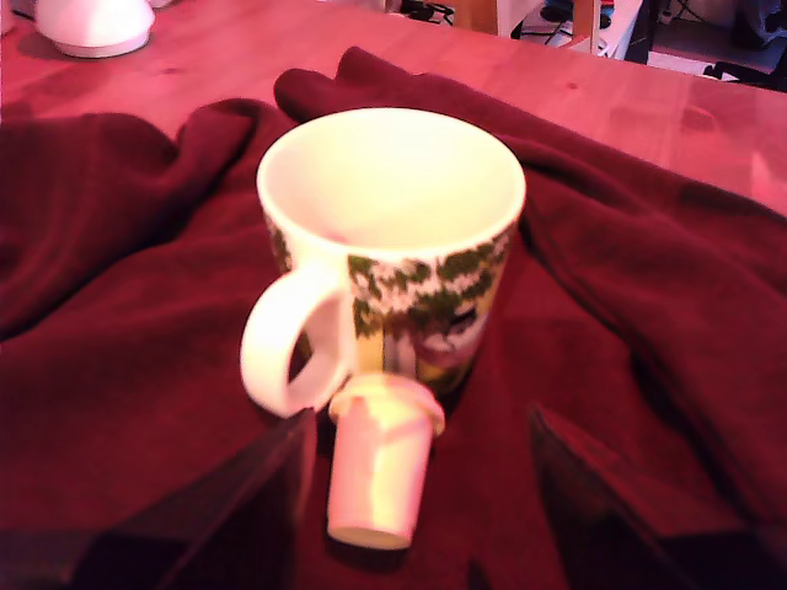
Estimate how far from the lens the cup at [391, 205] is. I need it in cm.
21.6 cm.
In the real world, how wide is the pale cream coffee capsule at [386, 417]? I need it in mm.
About 28 mm across.
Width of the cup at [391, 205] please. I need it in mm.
Roughly 69 mm.
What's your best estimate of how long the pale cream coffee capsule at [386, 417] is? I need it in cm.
I'd guess 5.0 cm.
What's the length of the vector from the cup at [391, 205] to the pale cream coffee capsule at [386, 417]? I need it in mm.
Just about 87 mm.
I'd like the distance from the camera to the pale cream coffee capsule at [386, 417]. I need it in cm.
16.6 cm from the camera.
